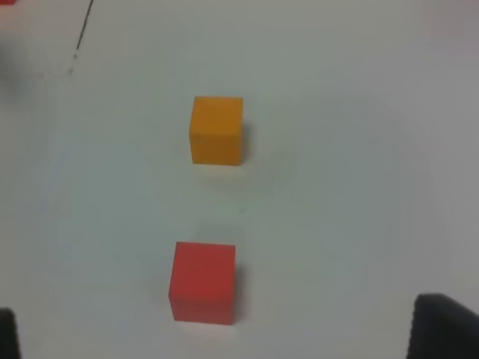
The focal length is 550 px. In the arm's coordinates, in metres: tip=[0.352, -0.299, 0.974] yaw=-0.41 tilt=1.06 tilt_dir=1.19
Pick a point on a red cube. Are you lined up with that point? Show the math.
Red cube: at (201, 294)
Going straight down, the gripper lands: below the image
Error right in the image ≈ -0.006 m
Error up in the image ≈ 0.114 m
Image right, in the arm's axes = (cos(yaw), sin(yaw)) = (cos(-0.41), sin(-0.41)) = (0.917, -0.399)
Image up, in the arm's axes = (-sin(yaw), cos(yaw)) = (0.399, 0.917)
Move = error right × image right + error up × image up = -0.006 × (0.917, -0.399) + 0.114 × (0.399, 0.917) = (0.040, 0.107) m
Goal = tip + move = (0.352, -0.299) + (0.040, 0.107) = (0.392, -0.192) m
Length of the move = √(0.040² + 0.107²) = 0.114 m
Lined up (within 0.02 m)? 0.114 ≥ 0.02, so no
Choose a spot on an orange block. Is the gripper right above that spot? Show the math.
Orange block: at (217, 115)
Going straight down, the gripper lands: below the image
Error right in the image ≈ 0.011 m
Error up in the image ≈ 0.271 m
Image right, in the arm's axes = (cos(yaw), sin(yaw)) = (cos(-0.41), sin(-0.41)) = (0.917, -0.399)
Image up, in the arm's axes = (-sin(yaw), cos(yaw)) = (0.399, 0.917)
Move = error right × image right + error up × image up = 0.011 × (0.917, -0.399) + 0.271 × (0.399, 0.917) = (0.118, 0.244) m
Goal = tip + move = (0.352, -0.299) + (0.118, 0.244) = (0.470, -0.055) m
Length of the move = √(0.118² + 0.244²) = 0.271 m
Lined up (within 0.02 m)? 0.271 ≥ 0.02, so no
